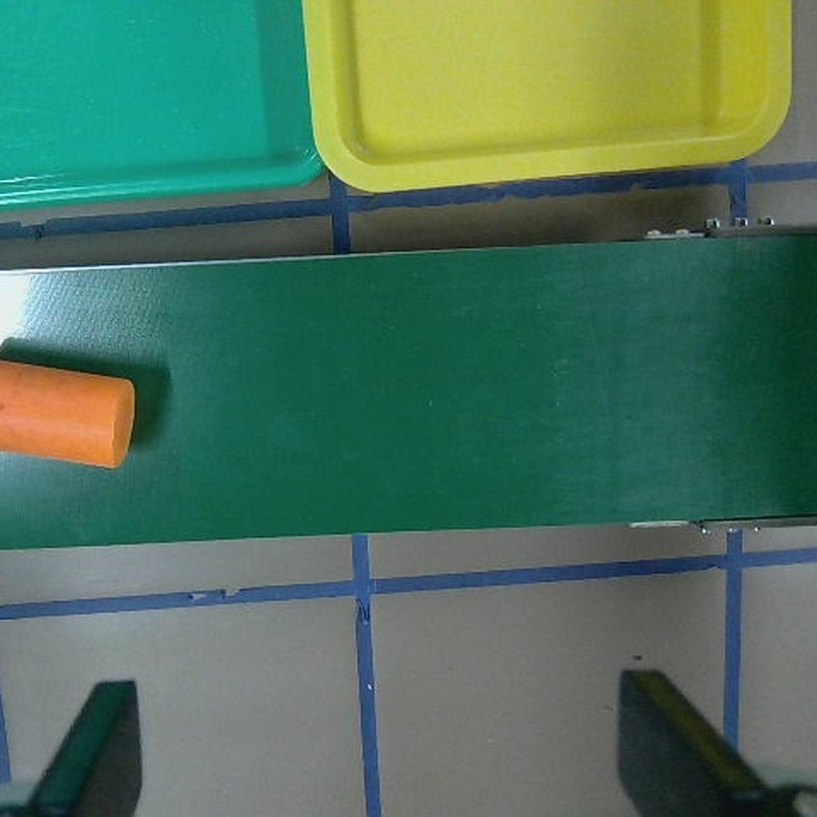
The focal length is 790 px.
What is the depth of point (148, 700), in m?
0.522
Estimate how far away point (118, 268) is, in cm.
40.8
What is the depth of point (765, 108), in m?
0.430
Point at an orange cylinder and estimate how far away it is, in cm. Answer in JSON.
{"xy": [7, 407], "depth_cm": 39.4}
